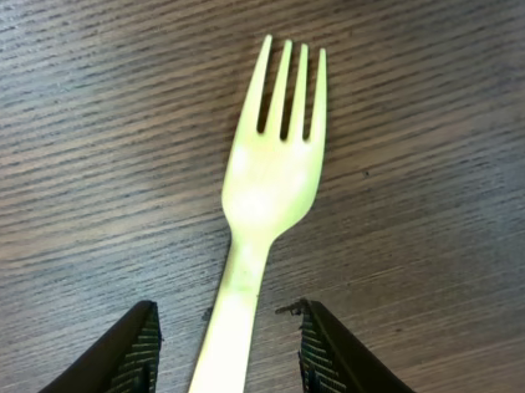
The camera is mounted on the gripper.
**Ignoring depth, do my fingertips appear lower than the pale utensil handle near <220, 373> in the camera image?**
no

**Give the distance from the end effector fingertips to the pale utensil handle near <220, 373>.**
approx. 6cm

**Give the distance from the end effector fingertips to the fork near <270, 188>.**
approx. 4cm

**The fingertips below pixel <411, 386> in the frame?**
no

